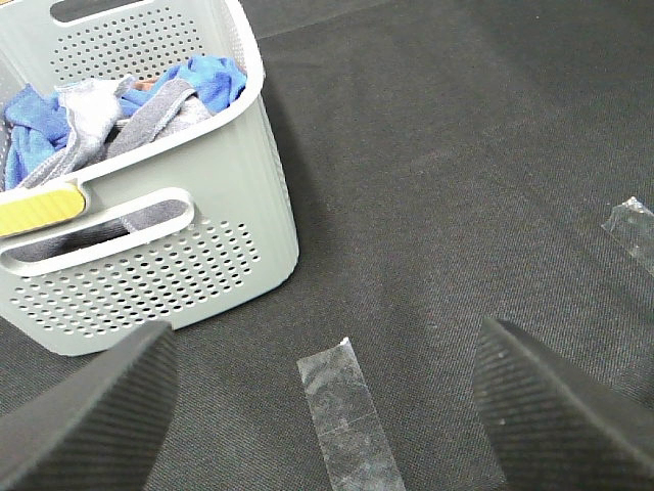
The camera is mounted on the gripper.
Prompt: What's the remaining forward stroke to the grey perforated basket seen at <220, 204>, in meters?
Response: 0.213 m

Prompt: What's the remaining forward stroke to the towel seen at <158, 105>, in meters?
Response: 0.304 m

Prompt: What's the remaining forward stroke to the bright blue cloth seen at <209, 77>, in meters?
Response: 0.426 m

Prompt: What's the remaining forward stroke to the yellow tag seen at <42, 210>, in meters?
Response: 0.165 m

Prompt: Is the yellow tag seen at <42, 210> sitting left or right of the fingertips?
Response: left

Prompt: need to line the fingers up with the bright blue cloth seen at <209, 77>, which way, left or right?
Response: left

